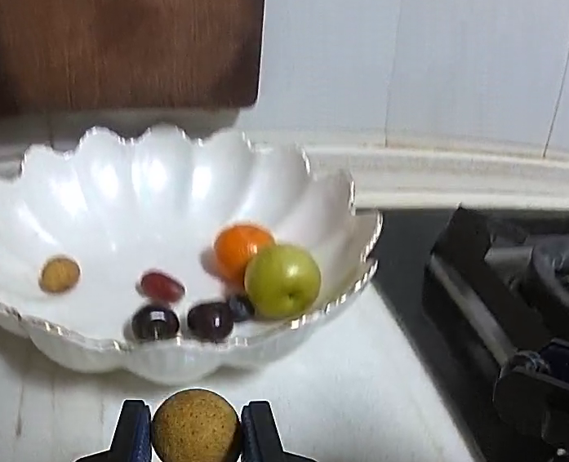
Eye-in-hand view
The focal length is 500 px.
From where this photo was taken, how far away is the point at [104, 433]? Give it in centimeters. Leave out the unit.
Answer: 24.3
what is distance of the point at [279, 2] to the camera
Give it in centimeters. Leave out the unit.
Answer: 42.5
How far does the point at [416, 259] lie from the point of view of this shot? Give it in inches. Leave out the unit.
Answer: 16.7
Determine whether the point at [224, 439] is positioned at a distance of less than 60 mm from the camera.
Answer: nope
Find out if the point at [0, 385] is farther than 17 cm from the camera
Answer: yep
